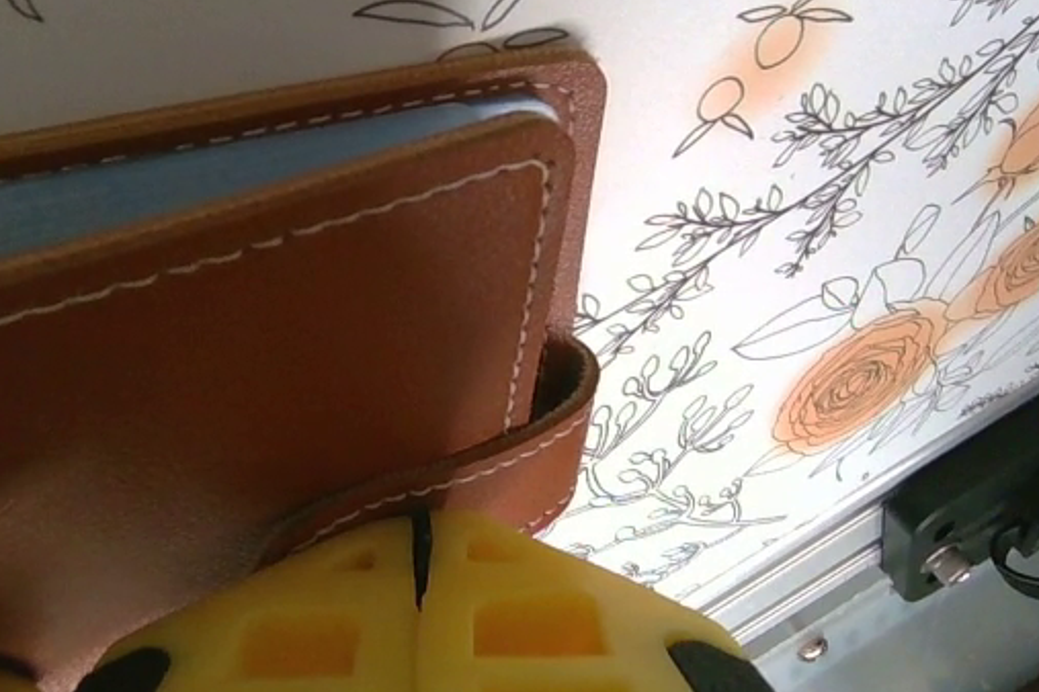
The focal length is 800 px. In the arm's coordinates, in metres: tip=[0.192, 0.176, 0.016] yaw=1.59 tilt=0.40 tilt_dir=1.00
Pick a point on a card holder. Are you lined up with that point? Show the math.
Card holder: pixel (17, 455)
Going straight down, the gripper lands at: (365, 434)
Error right in the picture ≈ -0.033 m
Error up in the picture ≈ 0.036 m (measured in the arm's xy plane; from this camera angle, the point appears below the landing spot)
Picture right, in the arm's axes = (cos(yaw), sin(yaw)) = (cos(1.59), sin(1.59)) = (-0.019, 1.000)
Picture up, in the arm's axes = (-sin(yaw), cos(yaw)) = (-1.000, -0.019)
Move = error right · picture right + error up · picture up = -0.033 · (-0.019, 1.000) + 0.036 · (-1.000, -0.019) = (-0.035, -0.034) m
New position = tip + move = (0.192, 0.176) + (-0.035, -0.034) = (0.157, 0.142) m
Length of the move = √((-0.035)² + (-0.034)²) = 0.049 m
Lined up (within 0.02 m)? 0.049 ≥ 0.02, so no
